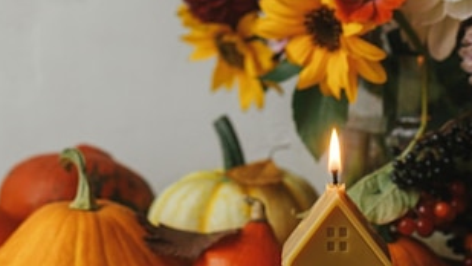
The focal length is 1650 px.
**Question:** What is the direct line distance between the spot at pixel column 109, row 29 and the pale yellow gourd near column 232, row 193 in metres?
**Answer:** 0.30m.

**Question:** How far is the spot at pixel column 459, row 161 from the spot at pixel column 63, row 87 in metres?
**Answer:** 0.42m.

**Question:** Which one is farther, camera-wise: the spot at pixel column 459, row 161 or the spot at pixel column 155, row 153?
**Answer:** The spot at pixel column 155, row 153.

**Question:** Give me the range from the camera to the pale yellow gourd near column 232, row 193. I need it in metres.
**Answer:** 0.97m.

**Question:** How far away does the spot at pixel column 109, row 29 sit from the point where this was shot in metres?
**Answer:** 1.25m.

